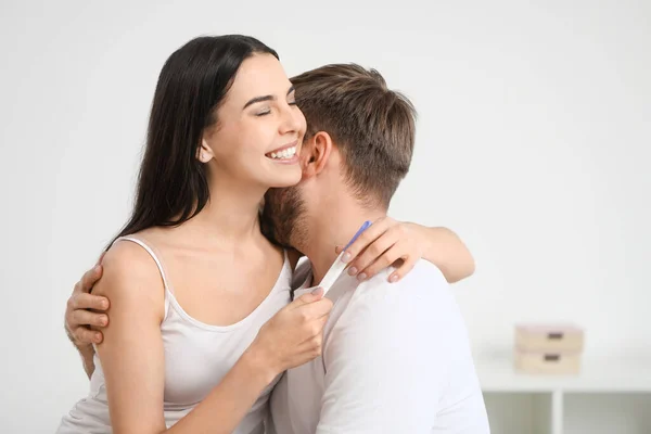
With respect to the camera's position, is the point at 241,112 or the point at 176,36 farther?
the point at 176,36

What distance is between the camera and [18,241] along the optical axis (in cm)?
362

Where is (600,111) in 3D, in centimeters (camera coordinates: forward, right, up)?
(369, 121, 47)

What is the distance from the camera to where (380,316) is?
5.04 ft

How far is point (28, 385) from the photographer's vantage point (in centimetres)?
365

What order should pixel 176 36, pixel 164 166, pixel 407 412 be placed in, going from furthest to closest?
pixel 176 36
pixel 164 166
pixel 407 412

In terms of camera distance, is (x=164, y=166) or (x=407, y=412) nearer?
(x=407, y=412)

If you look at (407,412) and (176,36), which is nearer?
(407,412)

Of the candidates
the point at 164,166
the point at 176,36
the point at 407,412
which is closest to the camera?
the point at 407,412

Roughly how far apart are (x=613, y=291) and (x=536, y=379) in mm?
679

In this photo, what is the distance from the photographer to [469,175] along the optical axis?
366cm

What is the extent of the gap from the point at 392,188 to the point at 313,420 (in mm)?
536

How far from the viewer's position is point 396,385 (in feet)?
4.90

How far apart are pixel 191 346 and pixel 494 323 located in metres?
2.25

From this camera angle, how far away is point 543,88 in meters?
3.68

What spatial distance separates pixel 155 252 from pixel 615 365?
2629 millimetres

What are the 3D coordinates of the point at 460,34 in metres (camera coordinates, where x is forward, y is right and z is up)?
(3.64, 0.59, 0.80)

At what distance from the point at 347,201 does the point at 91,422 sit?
755 mm

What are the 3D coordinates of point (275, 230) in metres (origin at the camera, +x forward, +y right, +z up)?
(1.96, -0.12, -0.03)

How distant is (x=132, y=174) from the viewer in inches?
141

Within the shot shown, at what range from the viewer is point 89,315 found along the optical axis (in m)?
1.64

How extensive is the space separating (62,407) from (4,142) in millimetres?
1173

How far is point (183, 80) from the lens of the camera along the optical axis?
1705 mm
